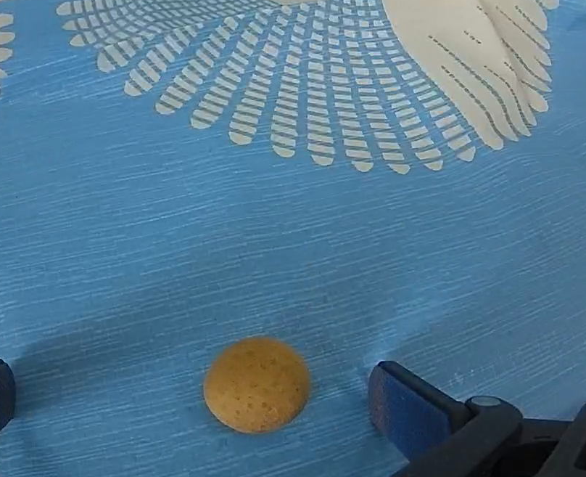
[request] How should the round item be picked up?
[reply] Close the fingers gently around its sides so it isn't crushed or sent rolling.
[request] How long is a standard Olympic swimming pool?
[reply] 50 metres
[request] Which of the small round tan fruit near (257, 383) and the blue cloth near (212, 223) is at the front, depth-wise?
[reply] The small round tan fruit, it seems.
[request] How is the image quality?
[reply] The picture is evenly lit and fairly clear, though a little soft in detail.
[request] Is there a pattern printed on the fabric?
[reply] Yes, a pale feather-like one.
